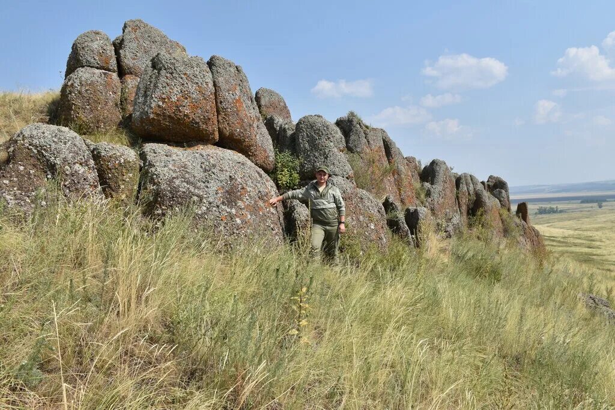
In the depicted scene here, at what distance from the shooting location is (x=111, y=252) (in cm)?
366

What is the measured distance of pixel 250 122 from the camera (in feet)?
28.5

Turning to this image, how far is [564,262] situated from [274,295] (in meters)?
20.5

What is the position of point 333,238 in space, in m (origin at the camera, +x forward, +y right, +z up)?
(7.69, 0.54, -0.69)

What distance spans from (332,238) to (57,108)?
7603 millimetres

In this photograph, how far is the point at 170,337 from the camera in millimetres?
3062

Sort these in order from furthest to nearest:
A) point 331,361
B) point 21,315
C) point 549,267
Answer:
1. point 549,267
2. point 331,361
3. point 21,315

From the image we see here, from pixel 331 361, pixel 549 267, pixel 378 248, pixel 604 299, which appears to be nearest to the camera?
pixel 331 361

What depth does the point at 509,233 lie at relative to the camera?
67.2 ft

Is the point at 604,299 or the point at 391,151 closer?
the point at 604,299

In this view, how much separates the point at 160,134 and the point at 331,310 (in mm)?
5455

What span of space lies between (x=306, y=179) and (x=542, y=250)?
1677 cm

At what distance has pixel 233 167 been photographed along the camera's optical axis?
7.25 meters

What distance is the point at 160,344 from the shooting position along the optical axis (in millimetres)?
2986

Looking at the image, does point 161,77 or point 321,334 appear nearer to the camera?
point 321,334

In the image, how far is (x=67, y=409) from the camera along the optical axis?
2201 mm

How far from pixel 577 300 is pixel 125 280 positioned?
11308mm

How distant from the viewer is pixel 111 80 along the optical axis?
8812 millimetres

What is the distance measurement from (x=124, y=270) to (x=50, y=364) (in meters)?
0.99

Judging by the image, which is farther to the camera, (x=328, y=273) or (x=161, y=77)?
(x=161, y=77)

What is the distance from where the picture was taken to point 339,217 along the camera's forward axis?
789 cm

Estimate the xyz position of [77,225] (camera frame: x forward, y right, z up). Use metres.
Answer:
(4.13, -2.60, -0.23)

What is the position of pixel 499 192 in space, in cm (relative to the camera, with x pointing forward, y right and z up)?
(2420, 1268, 79)
